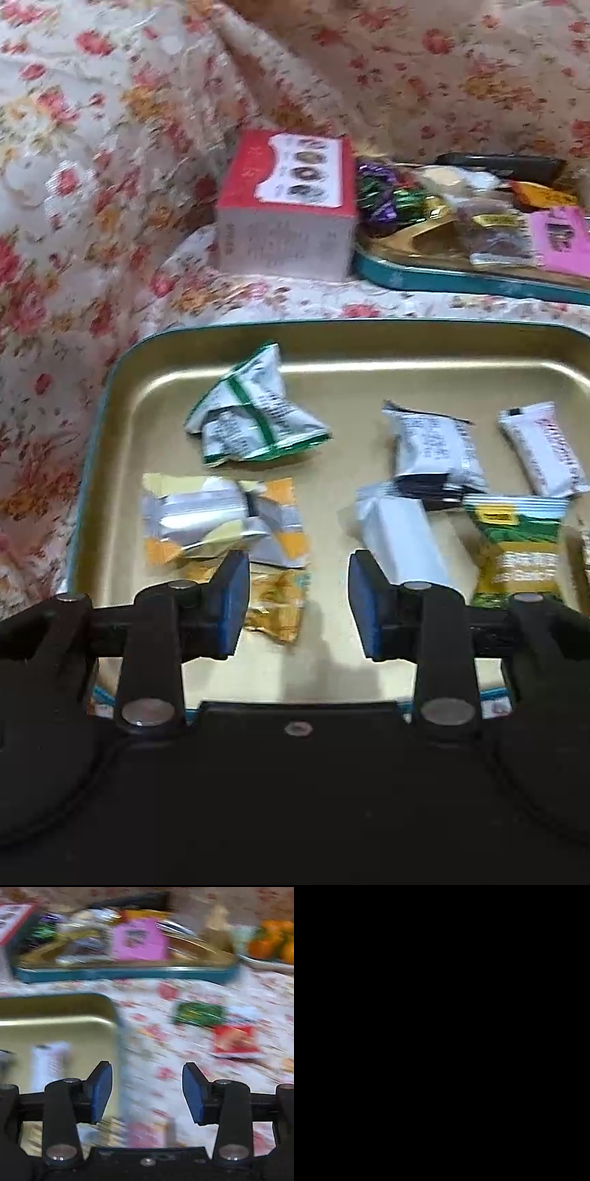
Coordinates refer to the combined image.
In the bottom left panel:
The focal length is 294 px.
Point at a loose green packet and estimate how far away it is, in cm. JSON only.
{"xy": [197, 1012], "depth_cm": 30.4}
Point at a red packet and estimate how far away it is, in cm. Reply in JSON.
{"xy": [234, 1039], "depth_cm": 26.6}
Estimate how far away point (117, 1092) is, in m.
0.23
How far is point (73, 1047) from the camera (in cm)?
27.2
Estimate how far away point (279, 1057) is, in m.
0.26
